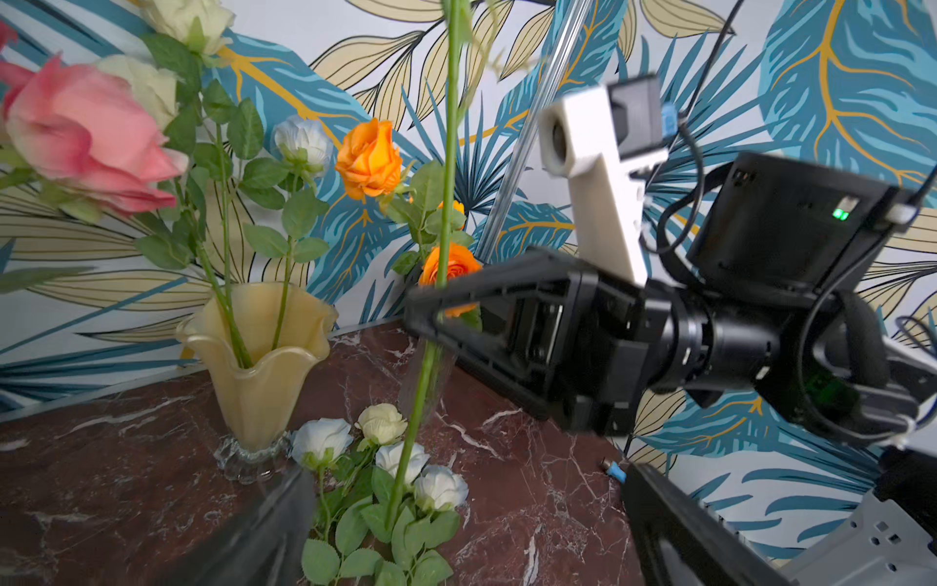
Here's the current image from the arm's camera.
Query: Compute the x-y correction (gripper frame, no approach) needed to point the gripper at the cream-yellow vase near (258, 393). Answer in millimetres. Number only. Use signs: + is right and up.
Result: (-222, -160)
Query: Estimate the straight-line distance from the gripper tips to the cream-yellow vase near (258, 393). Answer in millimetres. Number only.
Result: 340
